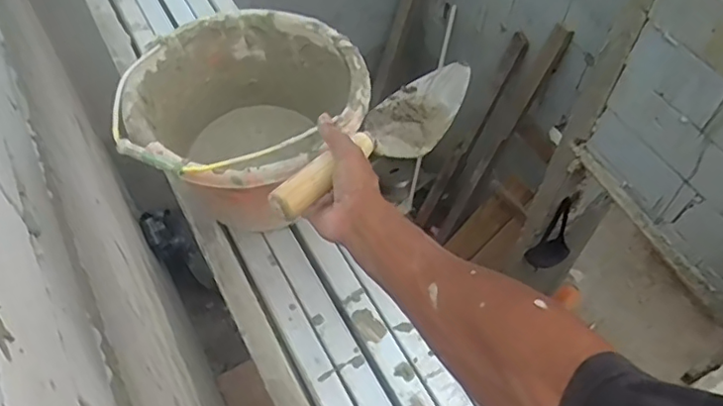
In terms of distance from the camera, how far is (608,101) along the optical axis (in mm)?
2295

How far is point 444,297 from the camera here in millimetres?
420

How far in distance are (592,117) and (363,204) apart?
6.991 feet

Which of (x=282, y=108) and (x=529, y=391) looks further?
(x=282, y=108)

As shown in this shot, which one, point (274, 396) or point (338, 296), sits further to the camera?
point (338, 296)

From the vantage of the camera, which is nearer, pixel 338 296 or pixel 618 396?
pixel 618 396

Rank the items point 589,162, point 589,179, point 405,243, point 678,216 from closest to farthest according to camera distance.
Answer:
point 405,243 < point 678,216 < point 589,162 < point 589,179

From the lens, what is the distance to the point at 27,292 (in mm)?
567

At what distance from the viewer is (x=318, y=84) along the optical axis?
0.840 metres

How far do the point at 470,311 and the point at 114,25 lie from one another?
922 millimetres

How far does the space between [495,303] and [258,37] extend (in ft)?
1.856

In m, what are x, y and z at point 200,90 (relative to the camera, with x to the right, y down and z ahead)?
(-0.226, -0.158, 0.823)

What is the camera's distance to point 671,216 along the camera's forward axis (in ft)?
7.379

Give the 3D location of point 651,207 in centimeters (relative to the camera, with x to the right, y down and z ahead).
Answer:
(114.6, 1.8, 232.1)

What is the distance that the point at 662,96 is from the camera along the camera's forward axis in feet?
6.750

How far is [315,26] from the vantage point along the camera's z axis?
780 millimetres

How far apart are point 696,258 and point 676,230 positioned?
12.6 centimetres

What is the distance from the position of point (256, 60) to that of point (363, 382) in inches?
18.44

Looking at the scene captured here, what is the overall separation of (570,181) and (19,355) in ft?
8.600

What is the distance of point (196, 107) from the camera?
0.833 m

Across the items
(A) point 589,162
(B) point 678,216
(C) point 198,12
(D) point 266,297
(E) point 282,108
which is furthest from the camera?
(A) point 589,162

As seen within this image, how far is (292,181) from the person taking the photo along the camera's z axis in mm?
553

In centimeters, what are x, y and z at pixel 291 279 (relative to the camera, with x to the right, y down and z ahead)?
(-9.3, 10.3, 78.5)
